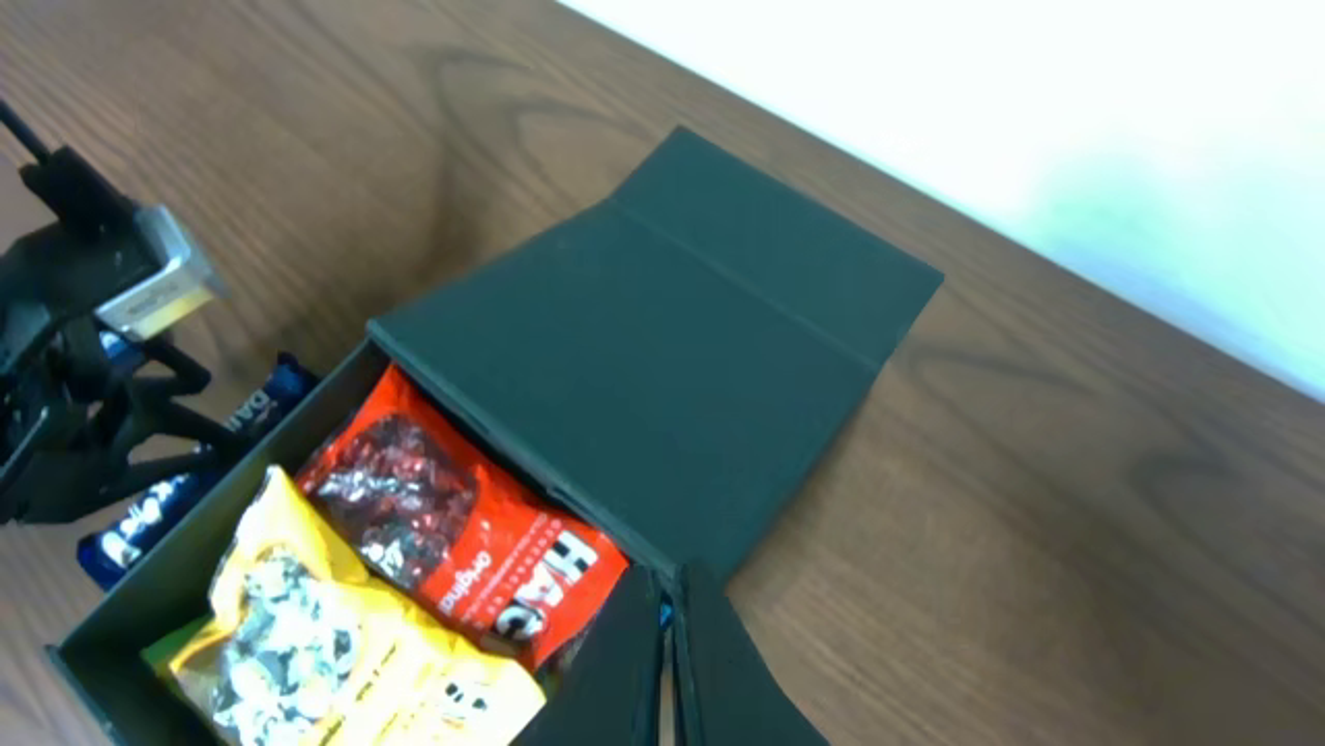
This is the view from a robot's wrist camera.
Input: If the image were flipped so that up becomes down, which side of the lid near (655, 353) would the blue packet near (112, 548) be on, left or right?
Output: left
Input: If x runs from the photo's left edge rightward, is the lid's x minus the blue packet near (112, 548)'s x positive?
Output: yes
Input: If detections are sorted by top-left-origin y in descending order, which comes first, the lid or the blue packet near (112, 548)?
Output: the blue packet
